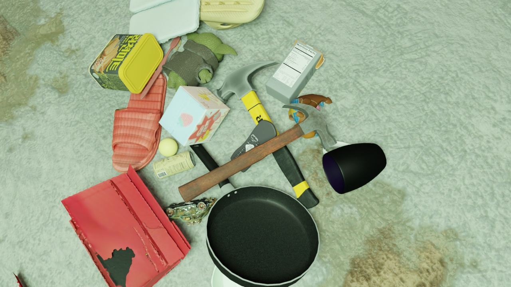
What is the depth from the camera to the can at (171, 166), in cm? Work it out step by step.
Edges: (154, 171), (193, 158)
Actual size across the line of sight ≈ 8.8 cm
Size in the image = √((193 − 154)² + (171 − 158)²) = 41 px
Focal length ≈ 370 px
Depth = focal length × actual size / size in the image = 370 × 8.8 / 41 = 79.4 cm
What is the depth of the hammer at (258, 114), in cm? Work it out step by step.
Edges: (261, 61), (306, 207)
Actual size across the line of sight ≈ 30.9 cm
Size in the image = √((306 − 261)² + (207 − 61)²) = 153 px
Depth = focal length × actual size / size in the image = 370 × 30.9 / 153 = 74.7 cm
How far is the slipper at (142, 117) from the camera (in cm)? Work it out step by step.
Edges: (159, 76), (147, 164)
Actual size across the line of sight ≈ 19.4 cm
Size in the image = √((159 − 147)² + (164 − 76)²) = 89 px
Depth = focal length × actual size / size in the image = 370 × 19.4 / 89 = 80.7 cm
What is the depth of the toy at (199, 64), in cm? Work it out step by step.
Edges: (167, 87), (218, 37)
Actual size across the line of sight ≈ 15.6 cm
Size in the image = √((218 − 167)² + (87 − 37)²) = 71 px
Depth = focal length × actual size / size in the image = 370 × 15.6 / 71 = 81.3 cm
